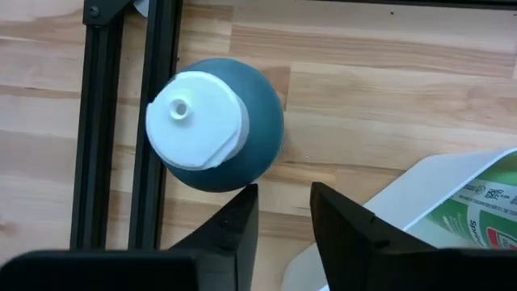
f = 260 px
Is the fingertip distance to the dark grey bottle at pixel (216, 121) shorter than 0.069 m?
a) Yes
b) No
a) Yes
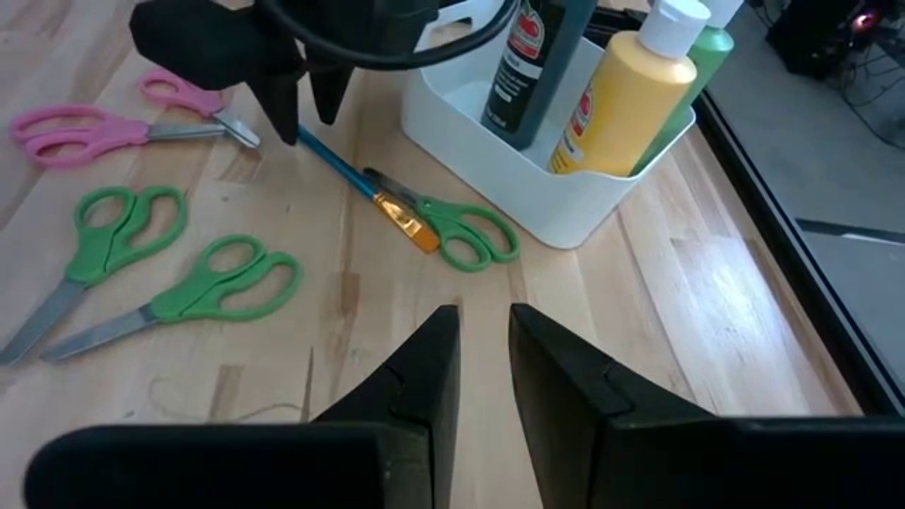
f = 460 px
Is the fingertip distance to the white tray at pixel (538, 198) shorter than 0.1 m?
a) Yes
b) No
b) No
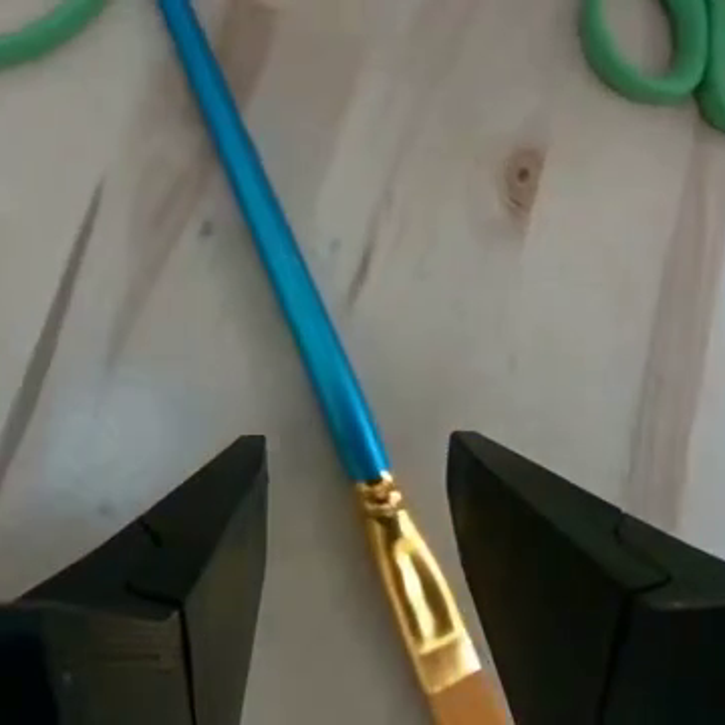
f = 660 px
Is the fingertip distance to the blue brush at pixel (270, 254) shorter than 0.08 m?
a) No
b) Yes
b) Yes
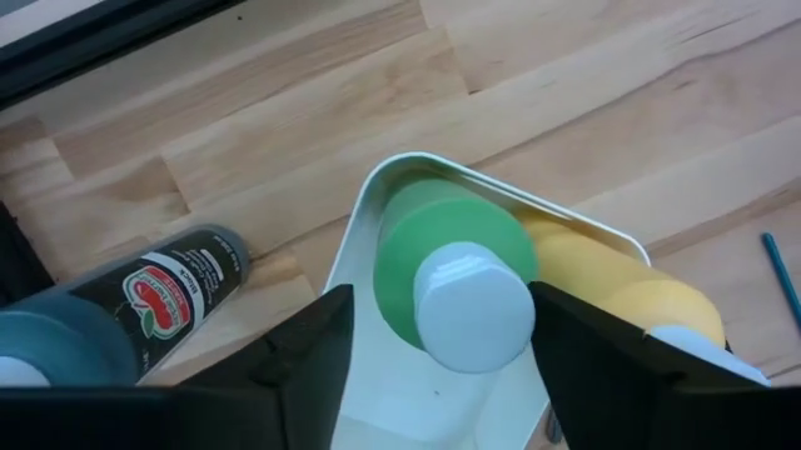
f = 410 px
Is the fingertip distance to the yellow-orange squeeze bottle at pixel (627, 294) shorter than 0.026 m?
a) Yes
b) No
b) No
